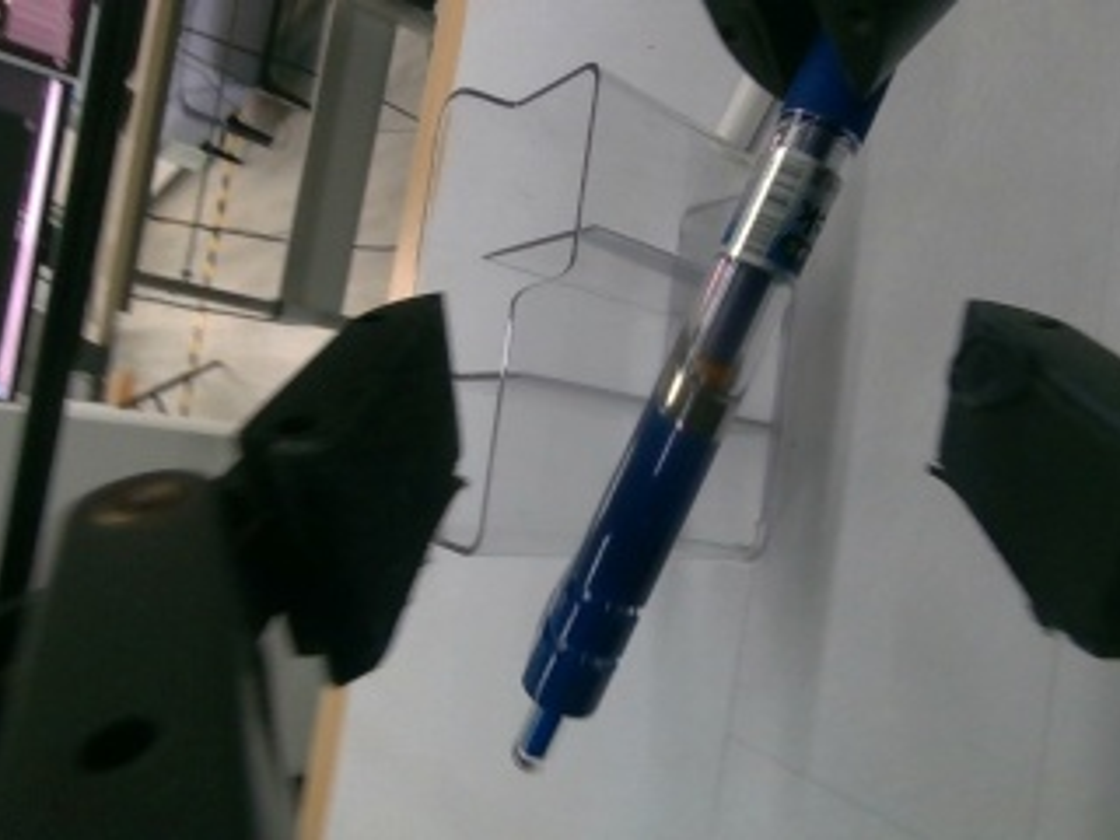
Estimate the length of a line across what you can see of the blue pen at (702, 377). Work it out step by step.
Physical size ≈ 10.2 cm
Endpoints: (522, 764), (842, 79)
Size in pixels = √((842 - 522)² + (764 - 79)²) = 756 px
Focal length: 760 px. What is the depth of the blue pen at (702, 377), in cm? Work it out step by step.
Depth = focal length × physical size / size in pixels = 760 × 10.2 / 756 = 10.3 cm
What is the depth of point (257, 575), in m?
0.077
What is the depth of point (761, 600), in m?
0.241
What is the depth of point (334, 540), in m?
0.078
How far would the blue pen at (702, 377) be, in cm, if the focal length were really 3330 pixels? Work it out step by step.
Depth = focal length × physical size / size in pixels = 3330 × 10.2 / 756 = 44.9 cm
